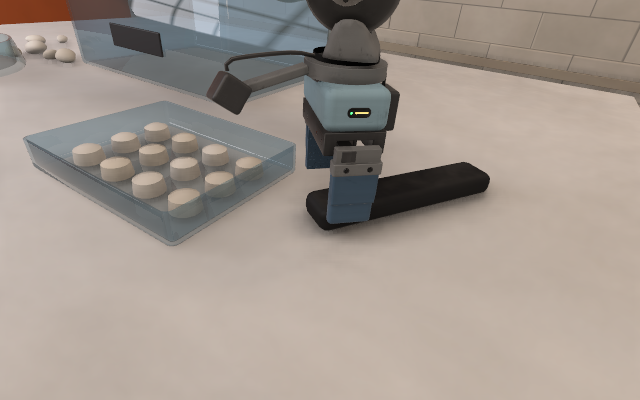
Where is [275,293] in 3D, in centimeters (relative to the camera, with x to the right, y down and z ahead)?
(-3.7, 7.8, 29.4)

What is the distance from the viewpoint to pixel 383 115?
0.28m

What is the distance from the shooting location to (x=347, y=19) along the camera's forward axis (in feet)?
0.82

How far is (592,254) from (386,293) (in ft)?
0.77

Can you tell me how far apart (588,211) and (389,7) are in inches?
14.50

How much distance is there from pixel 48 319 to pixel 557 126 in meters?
0.84

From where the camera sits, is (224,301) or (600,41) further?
(600,41)

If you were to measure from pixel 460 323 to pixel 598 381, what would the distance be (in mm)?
93

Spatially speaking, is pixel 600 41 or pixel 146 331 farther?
pixel 600 41

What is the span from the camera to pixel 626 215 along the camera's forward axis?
1.426 feet

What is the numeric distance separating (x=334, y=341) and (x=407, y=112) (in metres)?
0.56

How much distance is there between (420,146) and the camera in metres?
0.57

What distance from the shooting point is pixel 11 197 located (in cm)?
38.3

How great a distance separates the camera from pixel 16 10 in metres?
2.01

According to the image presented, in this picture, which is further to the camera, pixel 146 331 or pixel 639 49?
pixel 639 49

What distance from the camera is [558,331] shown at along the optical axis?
0.918ft

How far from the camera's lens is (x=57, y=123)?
1.825ft

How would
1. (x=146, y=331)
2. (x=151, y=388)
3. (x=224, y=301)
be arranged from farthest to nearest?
(x=224, y=301) → (x=146, y=331) → (x=151, y=388)

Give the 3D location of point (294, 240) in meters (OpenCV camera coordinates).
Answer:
(-0.025, 0.040, 0.353)

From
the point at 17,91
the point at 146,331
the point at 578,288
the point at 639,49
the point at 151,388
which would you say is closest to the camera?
the point at 151,388

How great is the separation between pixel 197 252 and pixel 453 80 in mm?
892

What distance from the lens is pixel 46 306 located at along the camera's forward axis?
268 mm

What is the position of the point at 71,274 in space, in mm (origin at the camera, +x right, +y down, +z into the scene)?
(-208, 62, 296)
